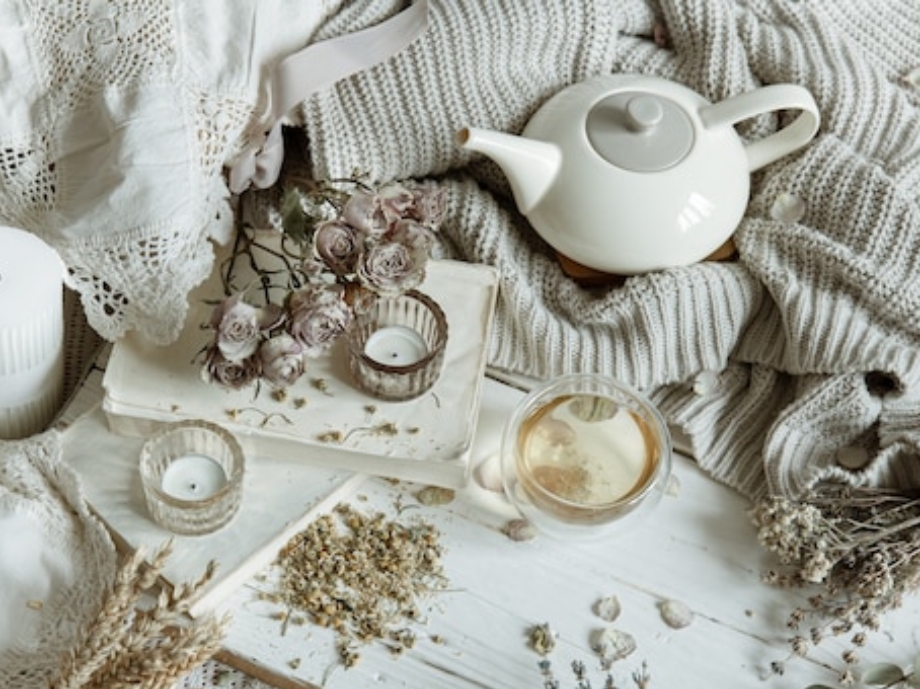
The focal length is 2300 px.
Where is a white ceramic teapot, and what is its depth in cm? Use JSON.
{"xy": [641, 169], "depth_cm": 148.0}
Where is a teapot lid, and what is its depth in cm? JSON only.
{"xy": [639, 130], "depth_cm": 148.7}
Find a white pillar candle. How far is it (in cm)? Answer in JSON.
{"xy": [3, 329], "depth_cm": 141.7}
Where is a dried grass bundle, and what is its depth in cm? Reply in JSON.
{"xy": [96, 673], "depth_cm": 140.0}
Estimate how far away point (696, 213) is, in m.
1.489
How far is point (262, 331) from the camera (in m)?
1.418
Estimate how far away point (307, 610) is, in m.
1.462
